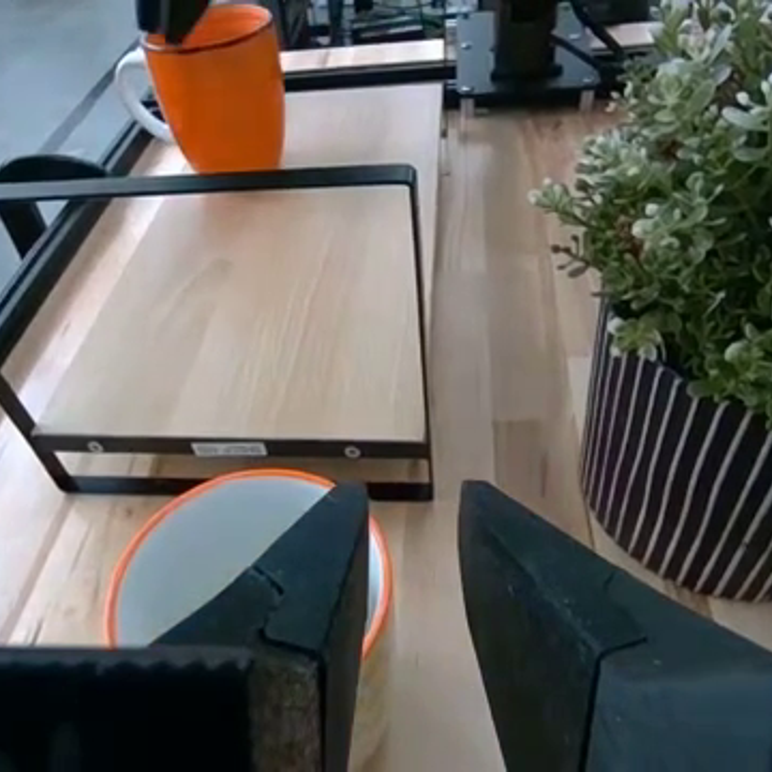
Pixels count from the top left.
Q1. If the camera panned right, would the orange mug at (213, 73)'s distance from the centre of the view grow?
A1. yes

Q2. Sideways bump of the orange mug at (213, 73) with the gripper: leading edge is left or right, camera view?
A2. left

